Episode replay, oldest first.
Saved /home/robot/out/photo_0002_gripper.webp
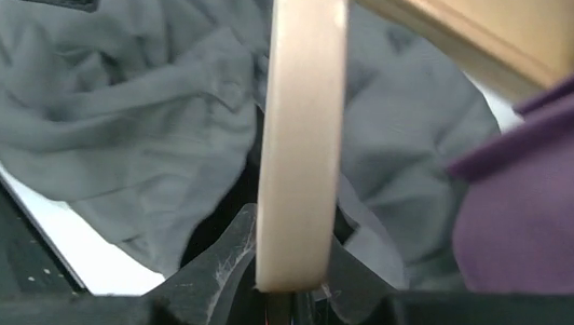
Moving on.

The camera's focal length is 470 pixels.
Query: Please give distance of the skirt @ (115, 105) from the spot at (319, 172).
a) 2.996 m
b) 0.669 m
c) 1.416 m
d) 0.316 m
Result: d
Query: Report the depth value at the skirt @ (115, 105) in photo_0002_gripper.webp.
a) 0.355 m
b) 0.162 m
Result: a
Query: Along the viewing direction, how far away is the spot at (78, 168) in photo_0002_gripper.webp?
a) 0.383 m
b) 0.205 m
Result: a
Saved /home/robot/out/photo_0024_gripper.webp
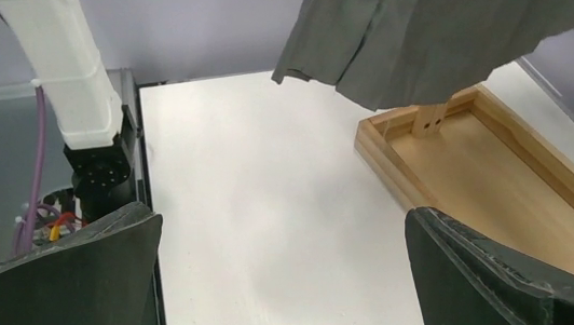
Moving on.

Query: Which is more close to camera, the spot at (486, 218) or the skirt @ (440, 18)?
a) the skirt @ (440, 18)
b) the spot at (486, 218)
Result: a
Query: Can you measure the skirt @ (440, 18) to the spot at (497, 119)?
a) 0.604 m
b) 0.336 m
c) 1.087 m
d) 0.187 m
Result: b
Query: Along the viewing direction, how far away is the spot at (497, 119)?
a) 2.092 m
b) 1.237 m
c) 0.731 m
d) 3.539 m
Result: c
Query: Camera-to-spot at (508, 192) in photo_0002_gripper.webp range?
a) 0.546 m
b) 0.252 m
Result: b
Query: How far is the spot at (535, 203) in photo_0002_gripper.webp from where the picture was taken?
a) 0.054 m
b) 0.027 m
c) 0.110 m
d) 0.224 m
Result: d
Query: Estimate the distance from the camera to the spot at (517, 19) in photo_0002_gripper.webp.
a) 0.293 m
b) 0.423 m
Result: b
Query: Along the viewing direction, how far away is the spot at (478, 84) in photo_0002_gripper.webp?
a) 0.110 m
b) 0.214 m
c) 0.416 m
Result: c
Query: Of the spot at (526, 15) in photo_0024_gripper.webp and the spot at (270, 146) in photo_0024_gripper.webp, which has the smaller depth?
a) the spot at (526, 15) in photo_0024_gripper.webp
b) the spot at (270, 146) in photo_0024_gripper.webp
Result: a
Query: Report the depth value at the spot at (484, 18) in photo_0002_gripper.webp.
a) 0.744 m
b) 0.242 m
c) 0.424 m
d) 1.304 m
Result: c
